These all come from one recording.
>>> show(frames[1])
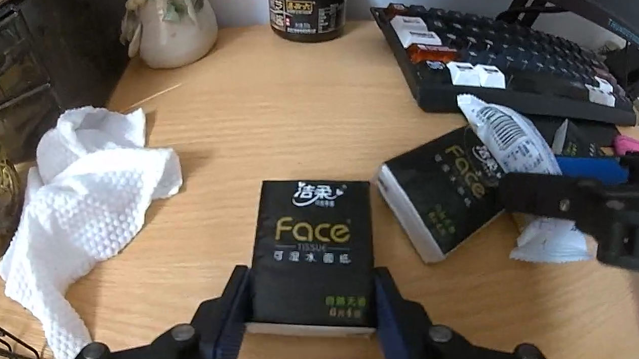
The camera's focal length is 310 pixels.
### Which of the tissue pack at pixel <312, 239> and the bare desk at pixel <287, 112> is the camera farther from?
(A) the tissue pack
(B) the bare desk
B

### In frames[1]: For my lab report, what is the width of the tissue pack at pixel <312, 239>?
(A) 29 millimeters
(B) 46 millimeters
B

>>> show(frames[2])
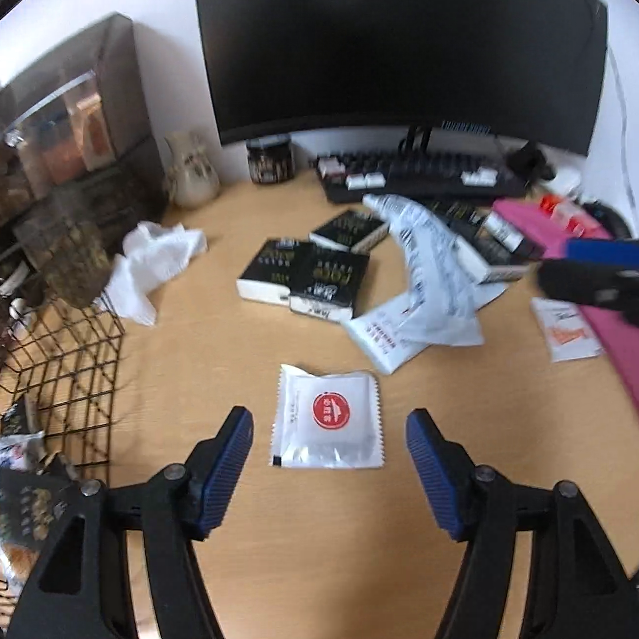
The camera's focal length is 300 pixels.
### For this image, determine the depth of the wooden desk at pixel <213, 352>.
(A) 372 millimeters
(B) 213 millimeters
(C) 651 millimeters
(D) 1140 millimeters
B

